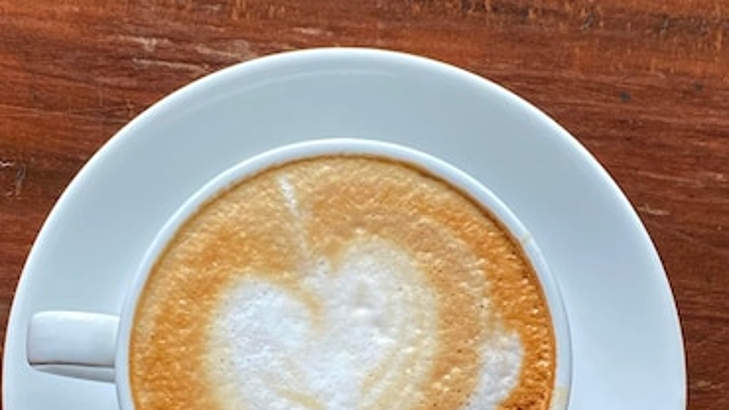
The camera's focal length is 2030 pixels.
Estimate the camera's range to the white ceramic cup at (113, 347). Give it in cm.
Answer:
Roughly 42.4 cm.
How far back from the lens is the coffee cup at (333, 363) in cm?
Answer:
42.0 cm from the camera.
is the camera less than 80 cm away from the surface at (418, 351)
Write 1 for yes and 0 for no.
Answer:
1
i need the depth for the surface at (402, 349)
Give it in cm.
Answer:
42.1 cm, roughly.
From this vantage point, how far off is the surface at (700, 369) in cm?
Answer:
Looks like 48.2 cm.
